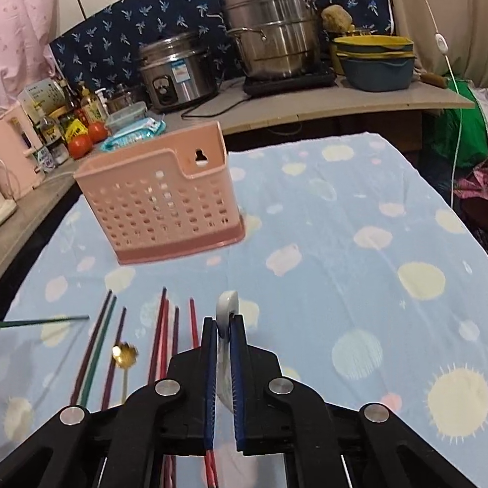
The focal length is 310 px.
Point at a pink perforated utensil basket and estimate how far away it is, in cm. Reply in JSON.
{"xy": [162, 200], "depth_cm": 35.8}
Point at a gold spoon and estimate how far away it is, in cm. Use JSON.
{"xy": [125, 357], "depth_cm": 29.6}
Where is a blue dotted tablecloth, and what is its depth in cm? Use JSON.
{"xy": [370, 265], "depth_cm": 30.7}
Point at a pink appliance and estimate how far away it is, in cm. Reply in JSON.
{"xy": [9, 146], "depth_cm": 66.9}
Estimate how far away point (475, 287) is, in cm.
24.3
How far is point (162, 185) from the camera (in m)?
0.349
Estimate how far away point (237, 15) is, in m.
0.696
